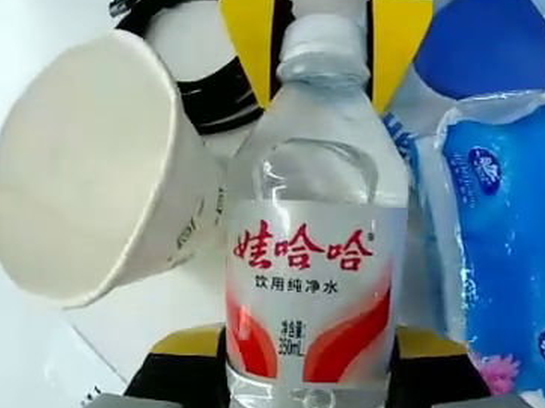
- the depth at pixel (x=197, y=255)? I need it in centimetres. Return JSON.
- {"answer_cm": 15.6}
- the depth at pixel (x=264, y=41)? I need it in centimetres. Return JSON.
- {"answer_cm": 11.2}
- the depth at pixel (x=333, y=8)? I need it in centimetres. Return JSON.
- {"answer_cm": 15.7}
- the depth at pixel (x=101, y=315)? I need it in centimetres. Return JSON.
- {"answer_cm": 17.0}
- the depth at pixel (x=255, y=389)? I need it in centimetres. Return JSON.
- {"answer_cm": 8.4}
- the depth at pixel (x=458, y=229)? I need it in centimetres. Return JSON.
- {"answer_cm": 10.6}
